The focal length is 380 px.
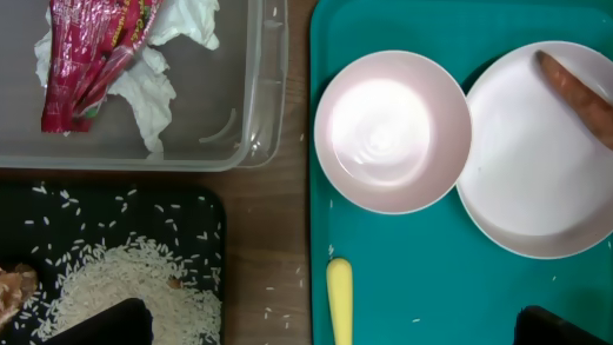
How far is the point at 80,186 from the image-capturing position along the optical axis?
1.028ft

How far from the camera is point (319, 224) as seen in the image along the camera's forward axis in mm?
318

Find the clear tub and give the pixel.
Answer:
(257, 148)

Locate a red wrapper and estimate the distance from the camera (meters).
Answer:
(108, 42), 0.263 meters

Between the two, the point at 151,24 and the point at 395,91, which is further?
the point at 395,91

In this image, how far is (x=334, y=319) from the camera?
0.319 metres

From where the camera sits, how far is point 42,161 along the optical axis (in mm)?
308

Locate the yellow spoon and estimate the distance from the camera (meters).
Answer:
[340, 324], 0.319 meters

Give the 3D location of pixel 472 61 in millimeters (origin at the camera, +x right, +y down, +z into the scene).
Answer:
(145, -97, 326)

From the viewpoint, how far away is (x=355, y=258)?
32.6 cm

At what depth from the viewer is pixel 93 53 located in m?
0.261

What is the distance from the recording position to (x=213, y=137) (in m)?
0.312

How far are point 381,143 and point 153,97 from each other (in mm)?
181

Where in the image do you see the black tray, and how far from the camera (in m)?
(204, 209), 0.318 m

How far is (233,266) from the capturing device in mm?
325

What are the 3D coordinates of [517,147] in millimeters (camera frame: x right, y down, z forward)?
(188, -22, 328)

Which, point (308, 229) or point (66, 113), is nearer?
point (66, 113)

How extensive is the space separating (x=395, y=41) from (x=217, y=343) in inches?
11.63

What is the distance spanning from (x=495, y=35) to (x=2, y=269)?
1.431ft

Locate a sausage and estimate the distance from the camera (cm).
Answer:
[593,105], 30.6 cm

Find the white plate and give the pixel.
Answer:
(552, 172)

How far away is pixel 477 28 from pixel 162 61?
0.855 ft
